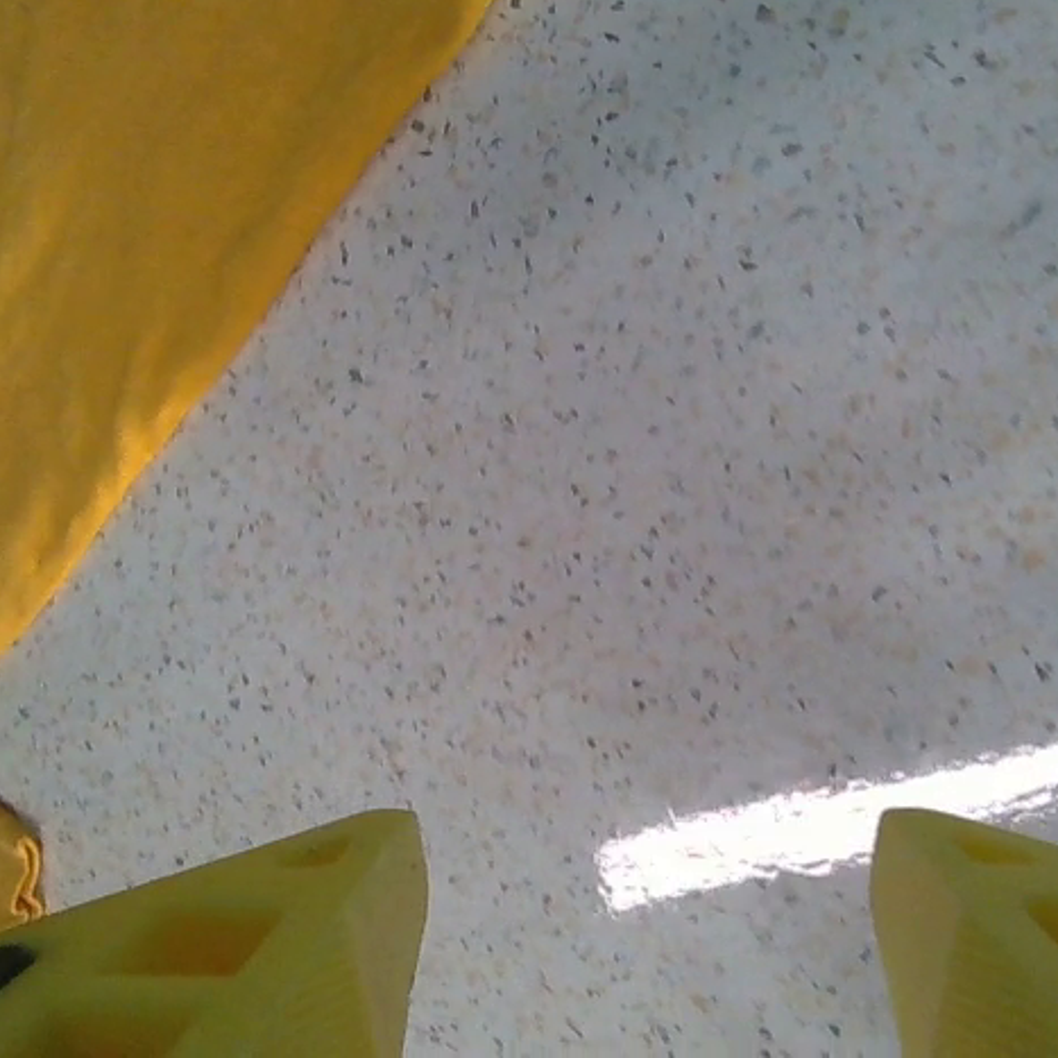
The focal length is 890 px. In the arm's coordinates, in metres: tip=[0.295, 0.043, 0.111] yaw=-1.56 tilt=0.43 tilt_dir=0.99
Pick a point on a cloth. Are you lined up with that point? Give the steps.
Cloth: pixel (134, 146)
Spot straight below the gripper: (815, 585)
Gap right in the image ~ -0.171 m
Gap up in the image ~ 0.099 m
Image right, in the arm's axes = (cos(yaw), sin(yaw)) = (cos(-1.56), sin(-1.56)) = (0.011, -1.000)
Image up, in the arm's axes = (-sin(yaw), cos(yaw)) = (1.000, 0.011)
Move = gap right * image right + gap up * image up = -0.171 * (0.011, -1.000) + 0.099 * (1.000, 0.011) = (0.097, 0.172) m
Goal = tip + move = (0.295, 0.043) + (0.097, 0.172) = (0.392, 0.215) m
Length of the move = sqrt(0.097**2 + 0.172**2) = 0.197 m
Lined up (within 0.02 m)? 0.197 >= 0.02, so no
